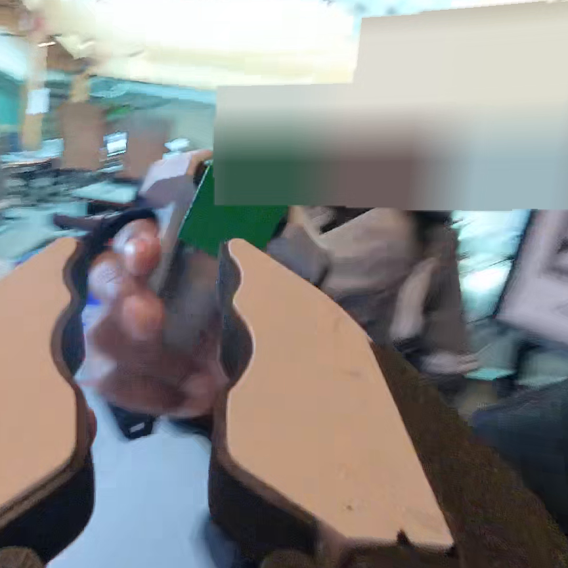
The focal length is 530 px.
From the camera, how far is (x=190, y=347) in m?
0.21

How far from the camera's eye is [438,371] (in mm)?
1103

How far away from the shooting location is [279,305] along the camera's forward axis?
105 millimetres

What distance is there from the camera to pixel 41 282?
9.8 centimetres

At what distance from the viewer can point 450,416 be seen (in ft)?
0.29

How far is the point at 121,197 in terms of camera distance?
312.7cm

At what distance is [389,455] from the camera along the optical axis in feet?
0.26
